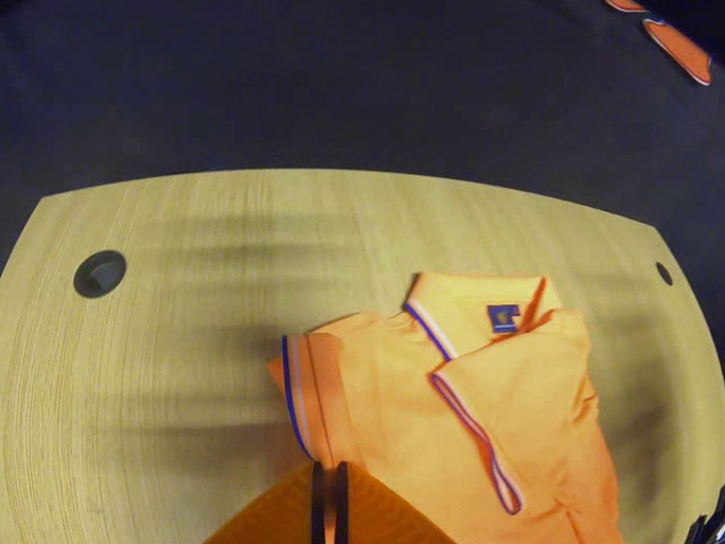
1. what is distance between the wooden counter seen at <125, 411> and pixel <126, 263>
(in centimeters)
~15.7 cm.
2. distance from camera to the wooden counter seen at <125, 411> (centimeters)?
~18.3 cm.
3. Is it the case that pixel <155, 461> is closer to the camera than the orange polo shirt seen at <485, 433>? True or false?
True.
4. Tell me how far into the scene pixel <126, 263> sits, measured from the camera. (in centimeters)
~26.3 cm.
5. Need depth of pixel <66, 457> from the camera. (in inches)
~5.7 in.
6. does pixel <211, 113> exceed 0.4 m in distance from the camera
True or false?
False.
